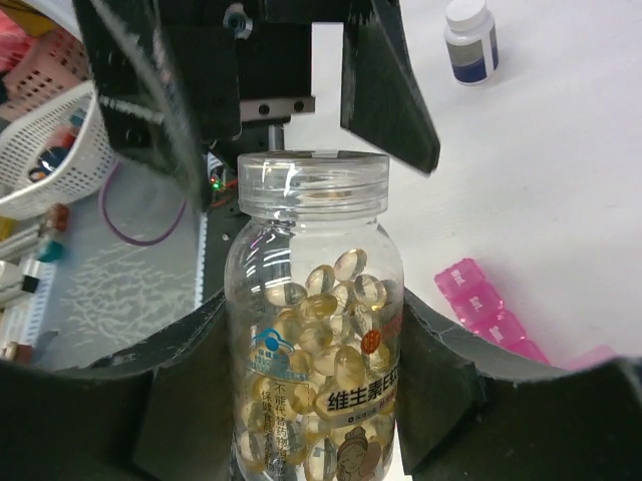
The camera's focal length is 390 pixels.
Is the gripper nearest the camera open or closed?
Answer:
Closed around a bottle
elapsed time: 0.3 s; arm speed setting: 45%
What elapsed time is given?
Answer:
0.3 s
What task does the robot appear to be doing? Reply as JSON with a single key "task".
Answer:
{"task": "handling a clear bottle of softgel capsules"}
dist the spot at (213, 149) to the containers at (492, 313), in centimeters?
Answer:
39.6 cm
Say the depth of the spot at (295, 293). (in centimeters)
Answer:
8.8 cm
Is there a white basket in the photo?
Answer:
Yes, there is a white basket at the left side.
